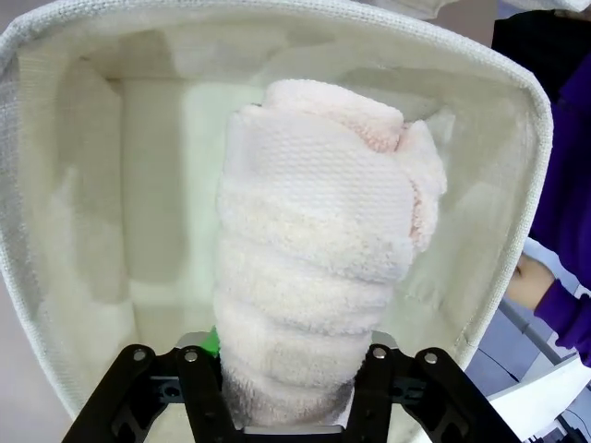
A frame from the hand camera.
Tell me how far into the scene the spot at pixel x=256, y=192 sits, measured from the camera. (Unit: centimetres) 8.1 cm
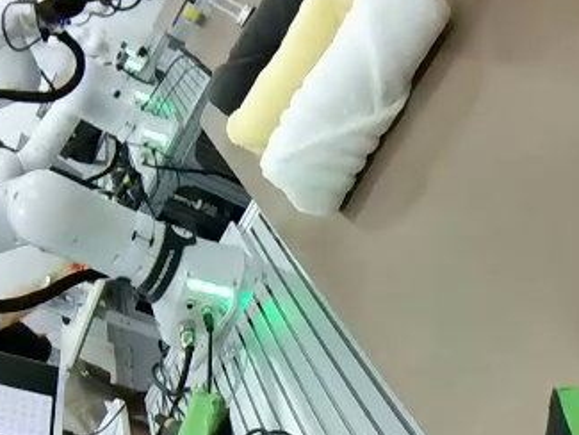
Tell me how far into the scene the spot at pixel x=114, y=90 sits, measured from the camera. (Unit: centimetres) 214.2 cm
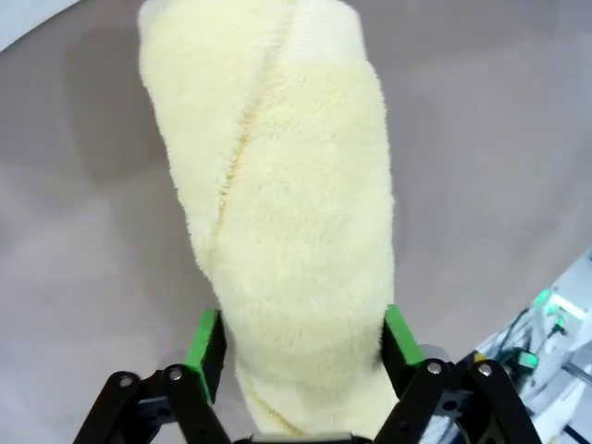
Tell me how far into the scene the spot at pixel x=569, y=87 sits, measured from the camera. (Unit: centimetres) 20.9 cm
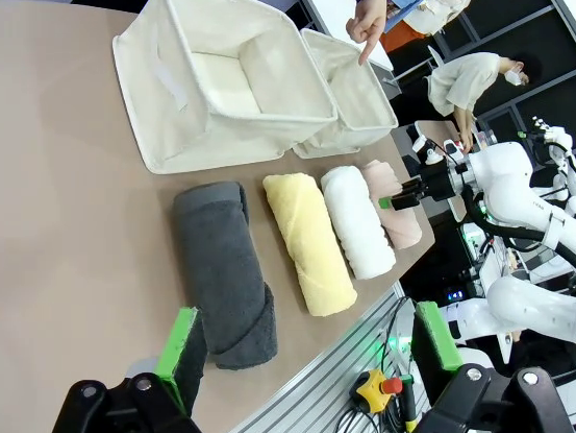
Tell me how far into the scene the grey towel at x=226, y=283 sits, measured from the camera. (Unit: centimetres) 38.9 cm
